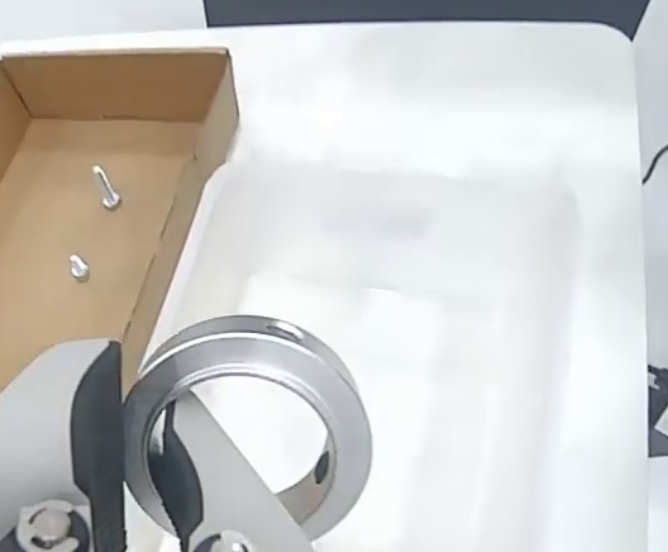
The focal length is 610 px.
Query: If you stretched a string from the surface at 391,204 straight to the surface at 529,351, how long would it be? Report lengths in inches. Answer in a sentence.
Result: As the crow flies, the surface at 391,204 to the surface at 529,351 is 5.6 inches.
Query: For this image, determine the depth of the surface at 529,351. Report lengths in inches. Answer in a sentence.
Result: The surface at 529,351 has a depth from the camera of 16.6 inches.
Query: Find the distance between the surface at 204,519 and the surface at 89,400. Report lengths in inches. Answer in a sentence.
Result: The direct distance between the surface at 204,519 and the surface at 89,400 works out to 1.3 inches.
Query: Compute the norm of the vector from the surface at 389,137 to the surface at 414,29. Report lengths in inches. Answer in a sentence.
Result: Measured point to point, the surface at 389,137 and the surface at 414,29 are 4.9 inches apart.
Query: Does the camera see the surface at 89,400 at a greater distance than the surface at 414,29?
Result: nope
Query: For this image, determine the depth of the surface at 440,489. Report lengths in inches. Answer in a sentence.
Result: The surface at 440,489 has a depth from the camera of 14.5 inches.
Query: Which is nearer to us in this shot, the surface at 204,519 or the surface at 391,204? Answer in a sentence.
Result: Of the surface at 204,519 and the surface at 391,204, the shallower in depth is the surface at 204,519.
